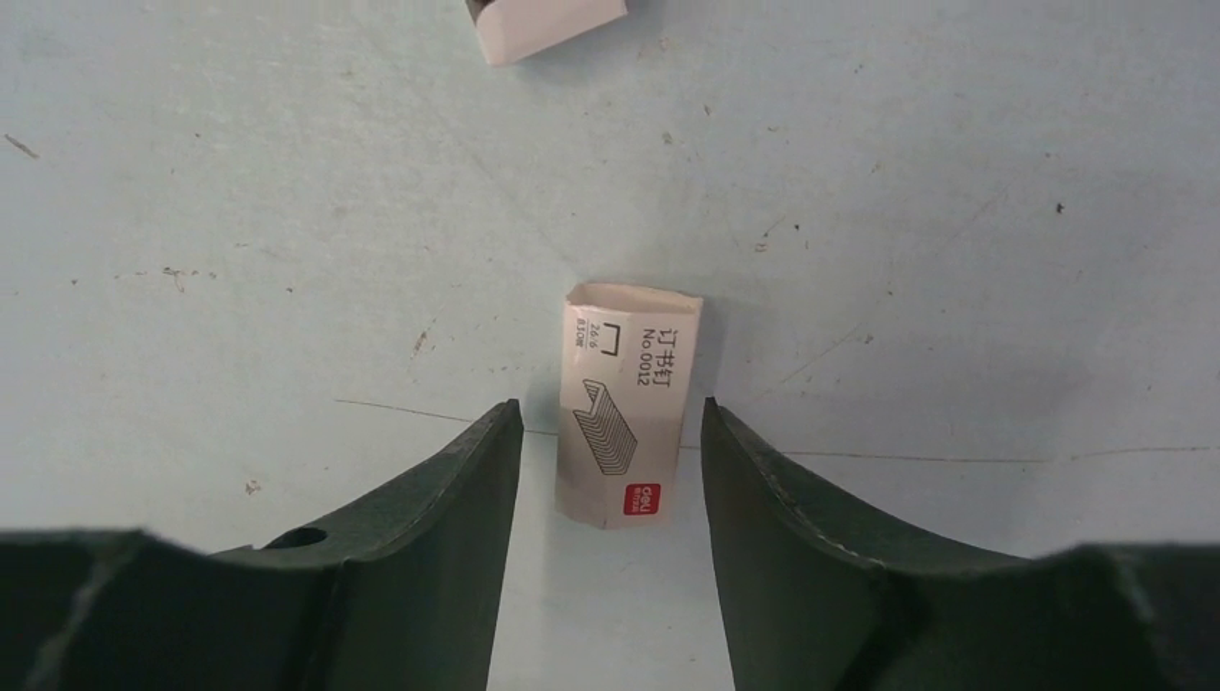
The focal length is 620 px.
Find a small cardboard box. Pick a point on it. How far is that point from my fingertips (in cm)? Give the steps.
Where the fingertips would meet: at (608, 416), depth ≈ 14.9 cm
Small cardboard box: at (629, 323), depth ≈ 13.0 cm
Forward = object depth − fingertip depth = 13.0 − 14.9 = -1.9 cm
Right of the fingertips ≈ 0.5 cm
Down from the fingertips ≈ -2.2 cm
Straight-line distance = √(forward² + right² + down²) = √((-1.9)² + 0.5² + (-2.2)²) = 2.9 cm
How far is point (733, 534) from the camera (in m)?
0.11
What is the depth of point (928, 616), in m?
0.05
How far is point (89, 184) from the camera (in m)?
0.14
